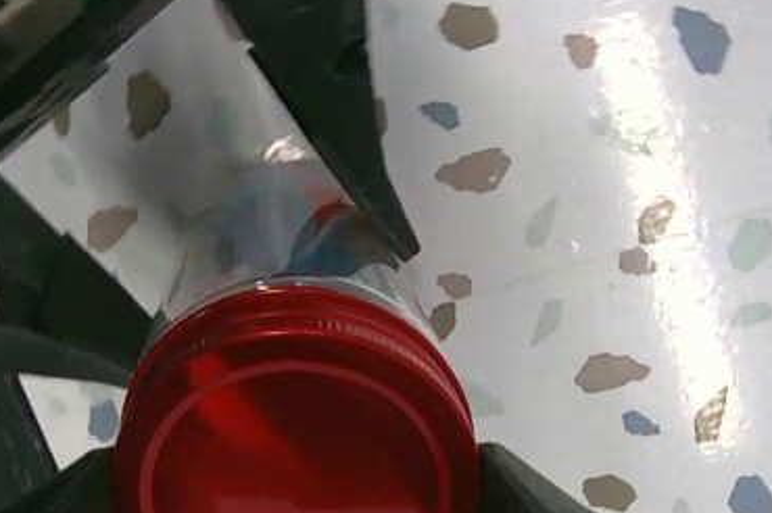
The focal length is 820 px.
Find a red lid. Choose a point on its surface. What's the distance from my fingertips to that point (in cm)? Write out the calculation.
Where the fingertips would meet: pixel (296, 464), depth ~ 14.9 cm
Red lid: pixel (295, 476), depth ~ 13.5 cm
Forward = object depth - fingertip depth = 13.5 - 14.9 = -1.4 cm
Right of the fingertips ~ 0.0 cm
Down from the fingertips ~ 0.0 cm
Total distance = sqrt(forward**2 + right**2 + down**2) = sqrt((-1.4)**2 + 0.0**2 + 0.0**2) = 1.4 cm
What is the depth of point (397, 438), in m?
0.13
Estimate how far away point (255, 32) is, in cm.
11.2
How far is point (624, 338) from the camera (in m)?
0.24
